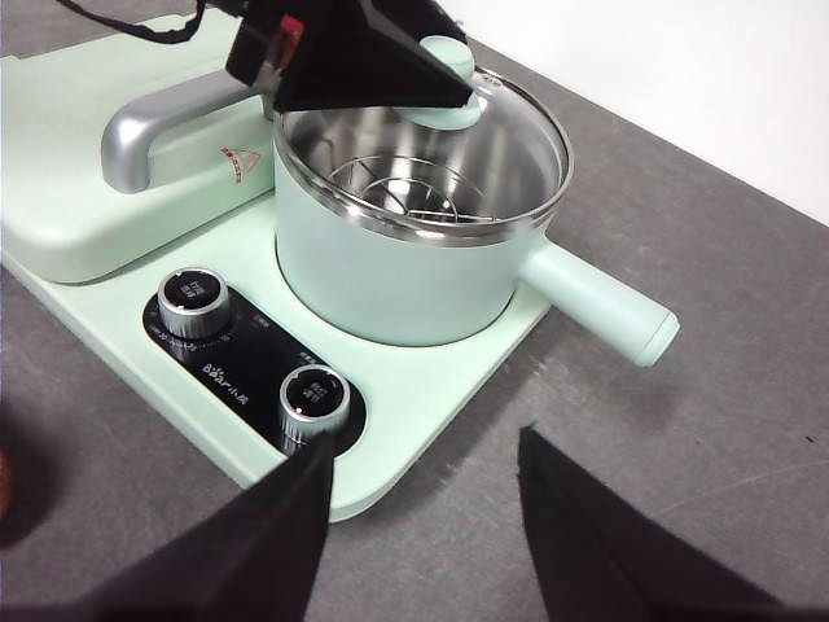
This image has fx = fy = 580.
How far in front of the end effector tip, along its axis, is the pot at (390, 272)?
Approx. 163 mm.
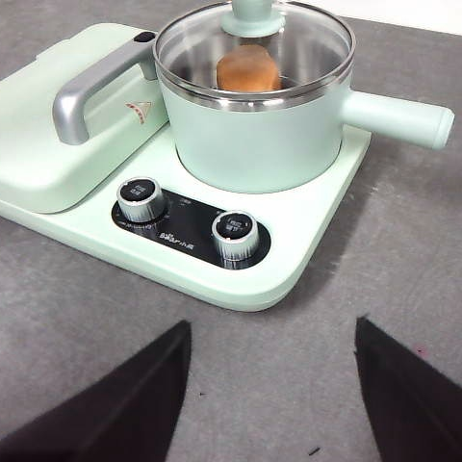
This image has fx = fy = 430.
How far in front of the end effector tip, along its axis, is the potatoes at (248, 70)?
Approx. 252 mm.
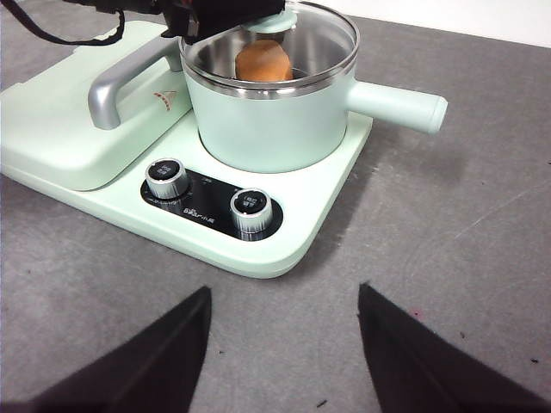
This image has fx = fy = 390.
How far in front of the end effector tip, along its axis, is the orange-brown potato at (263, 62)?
Approx. 253 mm.
